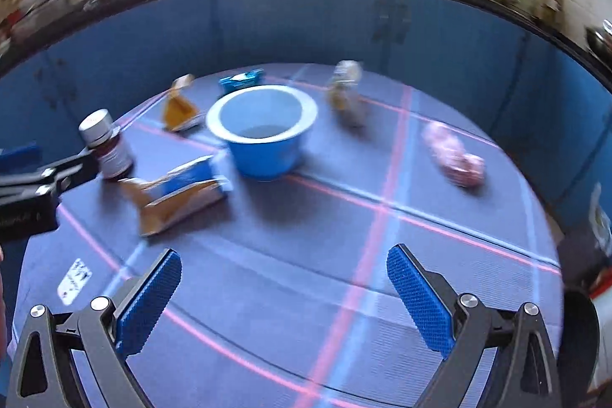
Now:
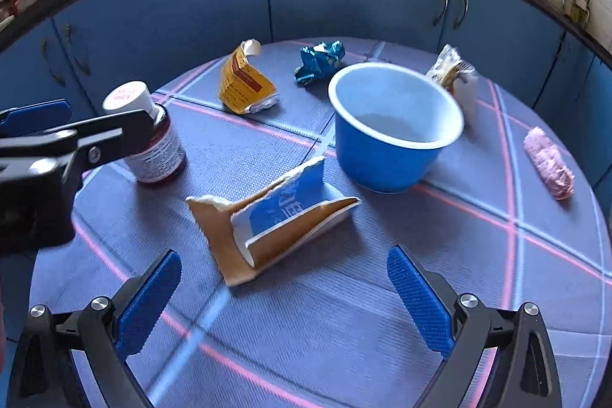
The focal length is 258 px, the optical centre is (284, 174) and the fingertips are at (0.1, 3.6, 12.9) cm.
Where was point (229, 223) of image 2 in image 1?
[144, 195]
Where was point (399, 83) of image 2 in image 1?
[277, 98]
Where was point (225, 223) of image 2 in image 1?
[142, 196]
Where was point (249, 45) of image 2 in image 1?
[183, 79]
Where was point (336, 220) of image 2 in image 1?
[214, 197]
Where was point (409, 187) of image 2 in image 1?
[280, 176]
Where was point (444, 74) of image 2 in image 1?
[333, 85]
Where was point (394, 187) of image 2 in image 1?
[267, 176]
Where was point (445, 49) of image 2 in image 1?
[341, 63]
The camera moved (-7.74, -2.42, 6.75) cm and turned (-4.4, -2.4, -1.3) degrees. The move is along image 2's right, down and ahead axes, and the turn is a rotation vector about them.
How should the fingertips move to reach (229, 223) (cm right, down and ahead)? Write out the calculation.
In image 1: (144, 195)
Lens distortion: too large to triangulate
Depth ~ 12.8 cm
Right of the camera = (x - centre x) * depth / focal length = (229 - 284) * 12.8 / 258 = -2.7 cm
Down from the camera = (y - centre y) * depth / focal length = (223 - 174) * 12.8 / 258 = 2.4 cm
Offset = (right, down, depth) - fingertips = (-2.7, 2.4, 12.8) - (0.1, 3.6, 12.9) = (-2.8, -1.2, -0.1) cm
Between the fingers? maybe
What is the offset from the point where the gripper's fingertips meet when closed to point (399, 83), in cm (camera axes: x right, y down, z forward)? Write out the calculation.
In image 1: (277, 98)
Lens distortion: too large to triangulate
Depth ~ 16.6 cm
Right of the camera ~ 8.4 cm
Down from the camera ~ -6.7 cm
Offset = (right, down, depth) - fingertips = (8.4, -6.7, 16.6) - (0.1, 3.6, 12.9) = (8.3, -10.3, 3.7) cm
Between the fingers? no
